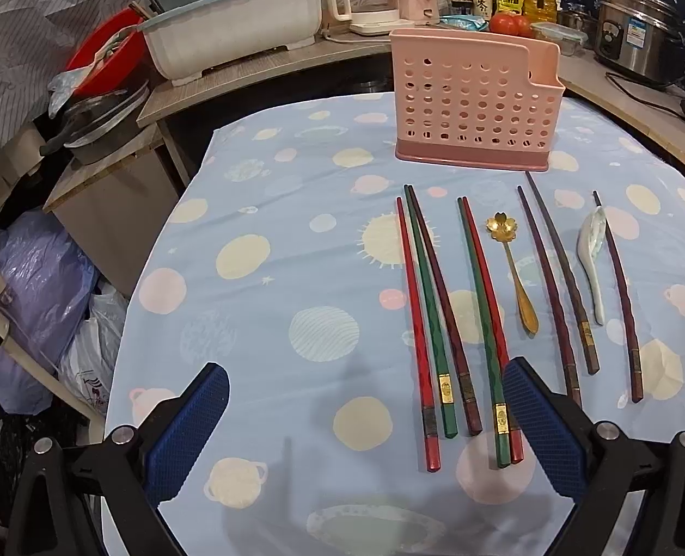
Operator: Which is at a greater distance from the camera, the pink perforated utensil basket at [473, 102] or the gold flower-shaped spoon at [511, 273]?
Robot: the pink perforated utensil basket
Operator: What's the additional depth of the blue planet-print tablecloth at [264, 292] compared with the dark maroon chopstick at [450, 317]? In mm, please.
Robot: around 43 mm
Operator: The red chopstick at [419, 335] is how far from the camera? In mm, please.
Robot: around 218 mm
